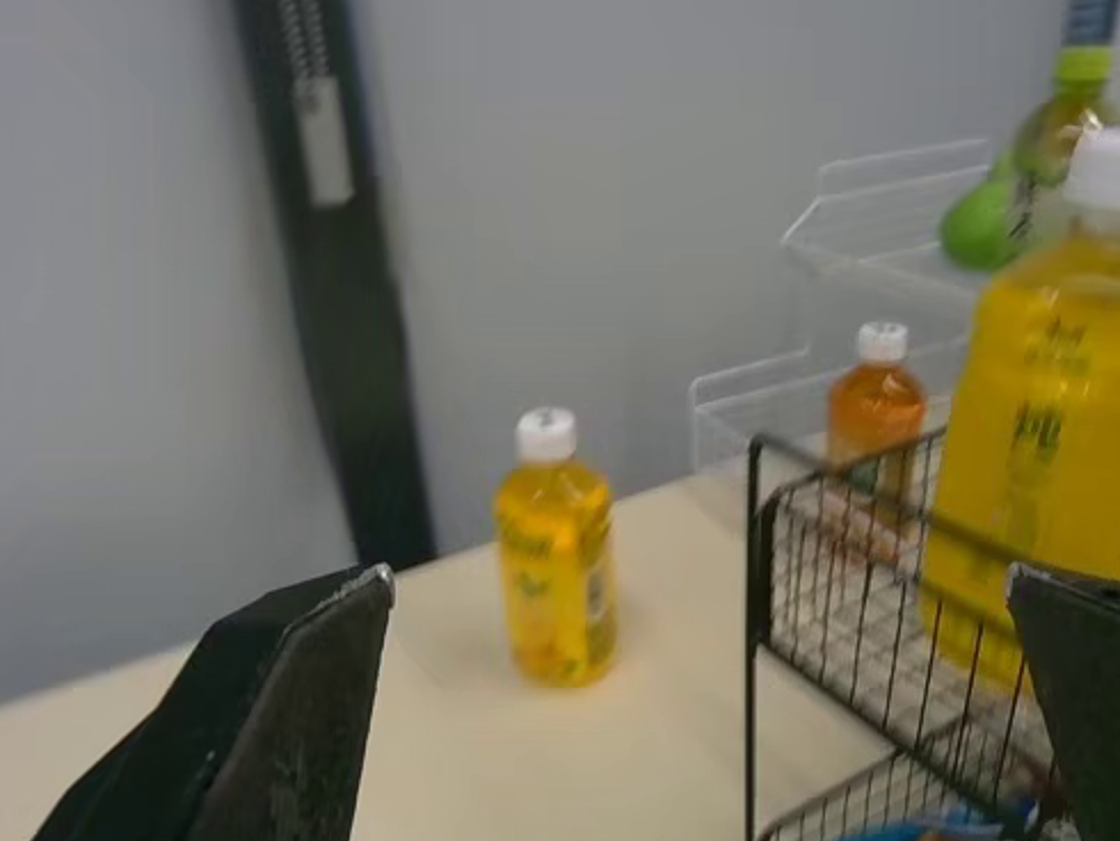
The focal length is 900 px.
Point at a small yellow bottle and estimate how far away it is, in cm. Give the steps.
Location: (549, 558)
Opposite edges: (548, 407), (560, 686)
Size in pixels = √((560 − 548)² + (686 − 407)²) = 279 px
Actual size ≈ 15.9 cm
Depth = focal length × actual size ÷ size in pixels = 900 × 15.9 ÷ 279 = 51.3 cm
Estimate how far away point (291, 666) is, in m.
0.073
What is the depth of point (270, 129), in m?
0.581
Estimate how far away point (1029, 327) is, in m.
0.225
